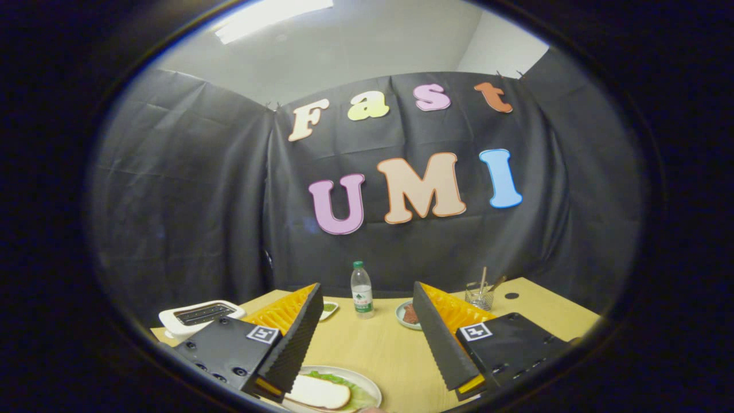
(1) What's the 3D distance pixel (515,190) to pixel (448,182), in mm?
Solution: Somewhere around 349 millimetres.
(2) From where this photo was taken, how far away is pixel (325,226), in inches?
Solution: About 37.1 inches from the camera.
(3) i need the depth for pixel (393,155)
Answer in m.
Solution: The camera is 0.856 metres from pixel (393,155).
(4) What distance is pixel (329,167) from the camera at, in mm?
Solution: I'd estimate 950 millimetres.
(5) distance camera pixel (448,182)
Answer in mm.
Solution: I'd say 788 millimetres.
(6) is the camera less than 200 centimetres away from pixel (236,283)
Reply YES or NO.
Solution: YES.
